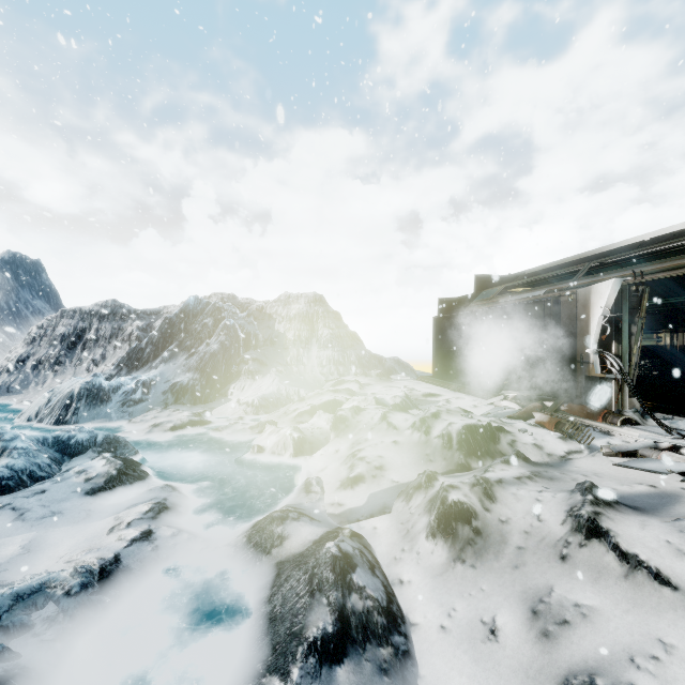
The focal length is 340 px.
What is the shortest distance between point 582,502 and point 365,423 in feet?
17.0

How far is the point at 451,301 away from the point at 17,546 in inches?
607

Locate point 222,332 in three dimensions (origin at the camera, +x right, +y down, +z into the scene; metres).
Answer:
(-6.03, -0.51, 17.14)

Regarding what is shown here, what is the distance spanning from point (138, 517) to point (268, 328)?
15.2 m

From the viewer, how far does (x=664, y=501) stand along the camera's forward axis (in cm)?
407

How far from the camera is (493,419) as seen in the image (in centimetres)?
678

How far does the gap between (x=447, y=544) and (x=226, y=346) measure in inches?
570

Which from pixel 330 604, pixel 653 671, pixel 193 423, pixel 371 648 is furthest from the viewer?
pixel 193 423

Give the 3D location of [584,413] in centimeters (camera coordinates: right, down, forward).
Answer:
(493, 145, 696)

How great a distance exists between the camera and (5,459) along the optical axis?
6.36 m

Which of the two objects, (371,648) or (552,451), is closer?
(371,648)

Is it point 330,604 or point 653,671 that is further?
point 330,604

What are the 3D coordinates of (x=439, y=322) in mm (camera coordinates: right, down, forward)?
(4278, -874, 15125)

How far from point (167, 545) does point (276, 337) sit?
14.6 meters

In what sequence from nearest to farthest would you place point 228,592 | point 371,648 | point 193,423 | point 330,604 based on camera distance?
point 371,648 < point 330,604 < point 228,592 < point 193,423

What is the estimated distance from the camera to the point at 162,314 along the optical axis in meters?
21.8

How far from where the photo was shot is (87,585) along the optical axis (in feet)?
12.0

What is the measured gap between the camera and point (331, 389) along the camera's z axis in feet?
39.6

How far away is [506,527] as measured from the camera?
12.2ft

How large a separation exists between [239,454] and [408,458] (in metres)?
4.75

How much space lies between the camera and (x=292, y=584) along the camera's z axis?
3.34 m

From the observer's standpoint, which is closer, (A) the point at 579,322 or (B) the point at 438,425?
(B) the point at 438,425

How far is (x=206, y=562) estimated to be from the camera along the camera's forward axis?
14.3ft
